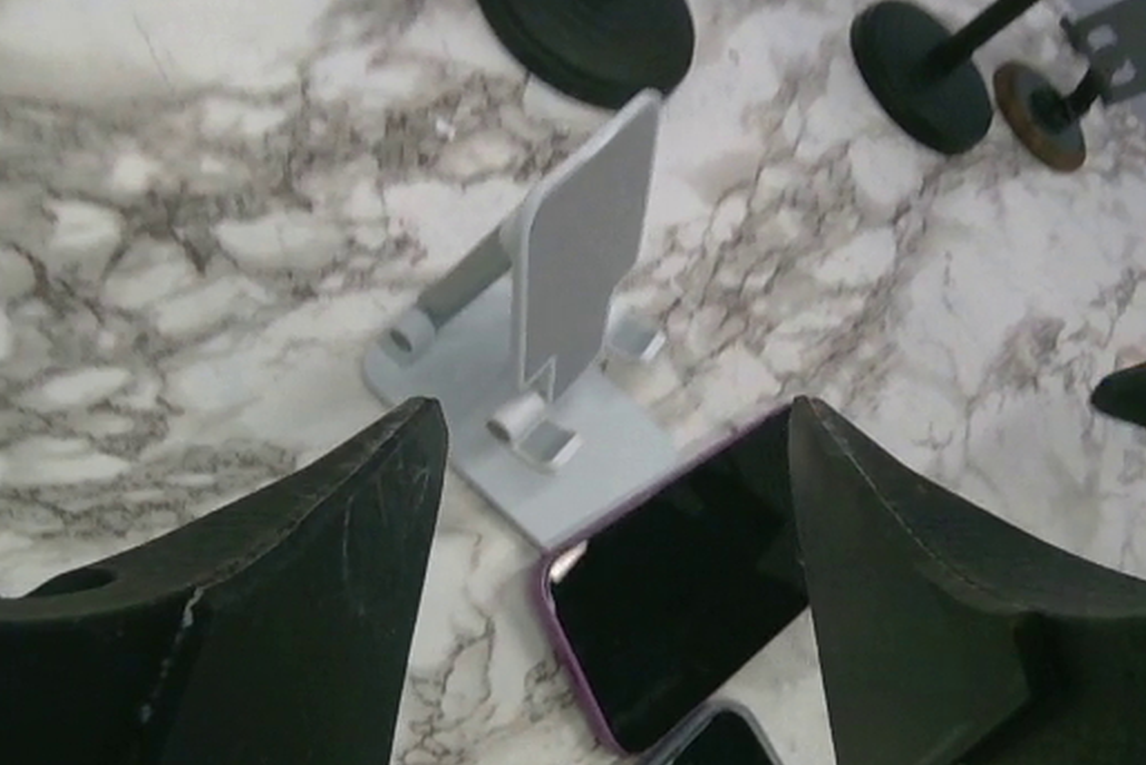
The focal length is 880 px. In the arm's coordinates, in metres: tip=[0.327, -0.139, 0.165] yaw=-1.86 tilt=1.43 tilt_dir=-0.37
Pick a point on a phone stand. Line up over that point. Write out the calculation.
Phone stand: pixel (527, 275)
Where the gripper would land: (374, 593)
Error right in the picture ≈ -0.002 m
Error up in the picture ≈ 0.054 m
Picture right, in the arm's axes = (cos(yaw), sin(yaw)) = (cos(-1.86), sin(-1.86)) = (-0.285, -0.958)
Picture up, in the arm's axes = (-sin(yaw), cos(yaw)) = (0.958, -0.285)
Move = error right · picture right + error up · picture up = -0.002 · (-0.285, -0.958) + 0.054 · (0.958, -0.285) = (0.052, -0.013) m
Target = tip + move = (0.327, -0.139) + (0.052, -0.013) = (0.379, -0.152) m
Length of the move = √(0.052² + (-0.013)²) = 0.054 m
Lined up already (within 0.02 m)? 0.054 ≥ 0.02, so no
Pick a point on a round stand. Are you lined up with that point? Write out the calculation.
Round stand: pixel (596, 45)
Where the gripper would land: (374, 593)
Error right in the picture ≈ 0.051 m
Error up in the picture ≈ 0.238 m
Picture right, in the arm's axes = (cos(yaw), sin(yaw)) = (cos(-1.86), sin(-1.86)) = (-0.285, -0.958)
Picture up, in the arm's axes = (-sin(yaw), cos(yaw)) = (0.958, -0.285)
Move = error right · picture right + error up · picture up = 0.051 · (-0.285, -0.958) + 0.238 · (0.958, -0.285) = (0.213, -0.117) m
Target = tip + move = (0.327, -0.139) + (0.213, -0.117) = (0.540, -0.256) m
Length of the move = √(0.213² + (-0.117)²) = 0.243 m
Lined up (within 0.02 m)? 0.243 ≥ 0.02, so no
